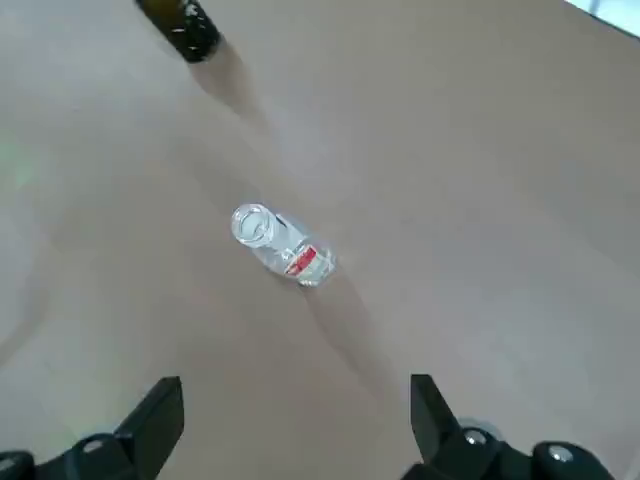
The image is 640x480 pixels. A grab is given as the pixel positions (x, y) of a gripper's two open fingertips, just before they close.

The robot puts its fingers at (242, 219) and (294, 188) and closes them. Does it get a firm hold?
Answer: No

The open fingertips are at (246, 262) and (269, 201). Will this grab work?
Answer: Yes

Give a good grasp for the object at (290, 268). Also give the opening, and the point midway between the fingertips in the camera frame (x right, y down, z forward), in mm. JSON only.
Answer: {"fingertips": [[249, 262], [285, 209]], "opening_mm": 65, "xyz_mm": [-54, -6, 397]}

